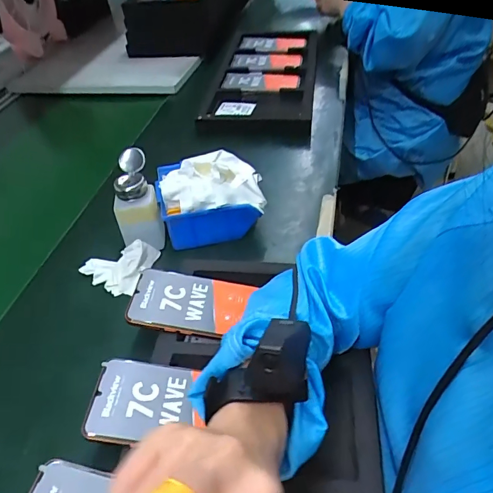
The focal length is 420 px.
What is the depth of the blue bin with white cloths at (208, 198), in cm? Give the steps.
Edge pixels: (159, 204), (261, 177)
Actual size: about 15.0 cm
Apparent size = sqrt((261 - 159)^2 + (204 - 177)^2) = 106 px
Depth = focal length * actual size / apparent size = 420 * 15.0 / 106 = 59.4 cm
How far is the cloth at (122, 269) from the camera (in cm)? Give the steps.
Edge pixels: (141, 240), (106, 291)
Actual size: about 8.3 cm
Apparent size = sqrt((141 - 106)^2 + (291 - 240)^2) = 62 px
Depth = focal length * actual size / apparent size = 420 * 8.3 / 62 = 56.2 cm
